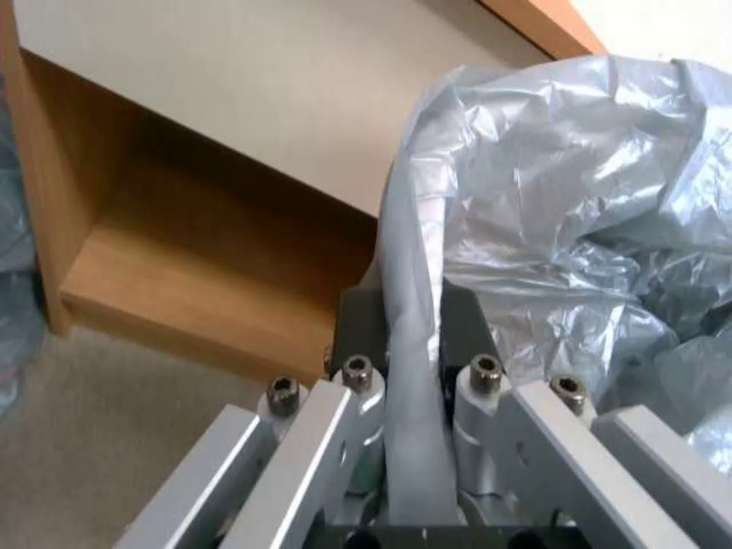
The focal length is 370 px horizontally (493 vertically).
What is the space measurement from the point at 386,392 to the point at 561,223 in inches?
4.68

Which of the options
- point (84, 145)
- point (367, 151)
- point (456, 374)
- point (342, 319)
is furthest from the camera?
point (84, 145)

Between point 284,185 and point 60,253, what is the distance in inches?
12.27

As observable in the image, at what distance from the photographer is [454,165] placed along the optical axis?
0.441 feet

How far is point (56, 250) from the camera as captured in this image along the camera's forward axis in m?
0.367

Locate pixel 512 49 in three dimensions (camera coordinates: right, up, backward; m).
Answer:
(0.093, 0.107, -0.235)

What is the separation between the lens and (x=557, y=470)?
6.9cm

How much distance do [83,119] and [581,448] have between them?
1.474 feet

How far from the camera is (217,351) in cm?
45.6

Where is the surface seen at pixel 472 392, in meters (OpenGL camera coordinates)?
(0.025, -0.021, -0.088)

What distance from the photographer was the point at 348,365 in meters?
0.097

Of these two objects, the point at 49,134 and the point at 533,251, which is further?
the point at 49,134

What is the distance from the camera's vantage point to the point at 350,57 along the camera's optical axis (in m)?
0.244

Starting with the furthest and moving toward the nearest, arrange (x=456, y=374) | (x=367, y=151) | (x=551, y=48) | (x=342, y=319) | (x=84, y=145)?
(x=84, y=145), (x=367, y=151), (x=551, y=48), (x=342, y=319), (x=456, y=374)

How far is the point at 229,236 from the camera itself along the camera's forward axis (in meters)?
0.519

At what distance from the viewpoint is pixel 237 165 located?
589 millimetres

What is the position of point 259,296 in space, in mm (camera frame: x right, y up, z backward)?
(-142, -22, -496)

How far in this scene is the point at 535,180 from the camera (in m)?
0.165

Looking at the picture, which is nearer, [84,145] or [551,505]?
[551,505]

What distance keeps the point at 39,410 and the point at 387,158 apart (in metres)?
0.417

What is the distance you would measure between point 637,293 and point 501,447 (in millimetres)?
155

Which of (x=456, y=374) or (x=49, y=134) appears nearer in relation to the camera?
(x=456, y=374)
